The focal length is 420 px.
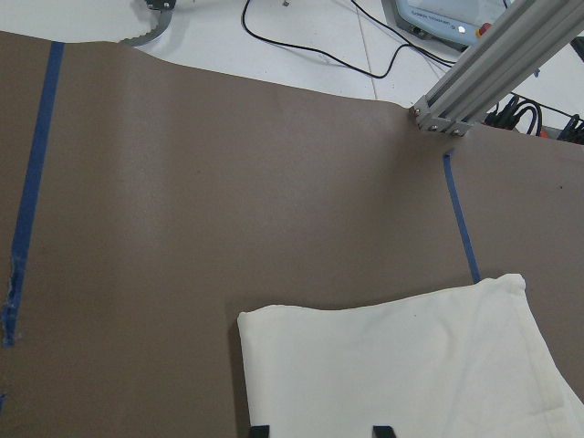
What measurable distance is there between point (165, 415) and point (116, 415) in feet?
0.100

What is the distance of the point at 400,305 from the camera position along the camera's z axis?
380 mm

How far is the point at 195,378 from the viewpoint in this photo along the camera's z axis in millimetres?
295

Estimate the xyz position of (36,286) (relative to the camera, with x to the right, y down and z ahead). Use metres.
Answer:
(-0.170, 0.044, 0.282)

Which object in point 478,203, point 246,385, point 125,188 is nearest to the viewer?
point 246,385

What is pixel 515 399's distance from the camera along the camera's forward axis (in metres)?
0.382

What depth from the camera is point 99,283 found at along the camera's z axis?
297mm

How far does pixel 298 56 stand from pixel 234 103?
0.263 meters

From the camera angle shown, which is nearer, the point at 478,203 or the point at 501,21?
the point at 501,21

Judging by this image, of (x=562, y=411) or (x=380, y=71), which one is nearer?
(x=562, y=411)

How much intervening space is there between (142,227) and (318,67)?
16.26 inches

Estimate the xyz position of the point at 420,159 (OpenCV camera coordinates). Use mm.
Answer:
(141, -69, 470)

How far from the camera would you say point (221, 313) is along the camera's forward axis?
321mm

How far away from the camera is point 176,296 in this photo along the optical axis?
0.313m

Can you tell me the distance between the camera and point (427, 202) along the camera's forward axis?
0.447 m

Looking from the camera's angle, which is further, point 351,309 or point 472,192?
point 472,192

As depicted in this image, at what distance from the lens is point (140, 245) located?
31.9cm

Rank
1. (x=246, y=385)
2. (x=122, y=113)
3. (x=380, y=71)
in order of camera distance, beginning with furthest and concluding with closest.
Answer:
(x=380, y=71)
(x=122, y=113)
(x=246, y=385)

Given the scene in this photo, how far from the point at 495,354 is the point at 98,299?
34.7 cm

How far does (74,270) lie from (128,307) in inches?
1.78

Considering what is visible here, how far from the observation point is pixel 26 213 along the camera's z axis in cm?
30.0

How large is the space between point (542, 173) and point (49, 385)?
572 mm

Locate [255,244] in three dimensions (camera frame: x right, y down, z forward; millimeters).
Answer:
(-31, 19, 355)
